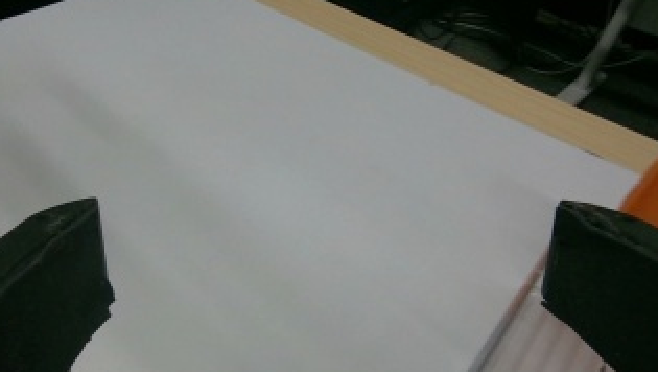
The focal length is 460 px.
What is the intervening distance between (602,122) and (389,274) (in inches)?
11.60

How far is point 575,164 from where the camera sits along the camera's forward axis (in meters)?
0.375

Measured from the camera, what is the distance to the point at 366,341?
0.837 feet

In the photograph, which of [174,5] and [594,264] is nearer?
[594,264]

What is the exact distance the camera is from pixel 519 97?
0.468 meters

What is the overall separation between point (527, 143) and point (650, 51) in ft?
5.688

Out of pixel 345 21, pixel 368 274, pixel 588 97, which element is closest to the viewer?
pixel 368 274

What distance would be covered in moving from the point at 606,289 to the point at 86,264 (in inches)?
3.45

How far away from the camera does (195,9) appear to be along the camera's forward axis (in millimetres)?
513

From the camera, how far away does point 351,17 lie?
0.568 m

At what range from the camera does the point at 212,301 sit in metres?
0.262

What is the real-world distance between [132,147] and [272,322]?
0.612ft

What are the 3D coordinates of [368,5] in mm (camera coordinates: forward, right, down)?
(1642, 138, -647)

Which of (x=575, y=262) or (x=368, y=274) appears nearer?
(x=575, y=262)

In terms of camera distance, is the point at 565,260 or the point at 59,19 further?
the point at 59,19

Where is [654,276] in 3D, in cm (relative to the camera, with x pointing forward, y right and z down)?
(7.3, 4.9, 1.4)

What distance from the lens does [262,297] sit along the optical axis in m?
0.267

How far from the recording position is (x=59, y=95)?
0.383 m

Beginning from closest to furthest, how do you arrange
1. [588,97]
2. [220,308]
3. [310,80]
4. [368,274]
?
[220,308]
[368,274]
[310,80]
[588,97]

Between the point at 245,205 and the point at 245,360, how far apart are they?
11.0 centimetres

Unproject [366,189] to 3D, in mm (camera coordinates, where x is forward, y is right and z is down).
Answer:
(337, 27, 2)

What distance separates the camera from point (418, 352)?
0.254 metres

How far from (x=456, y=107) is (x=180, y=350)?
0.305 m
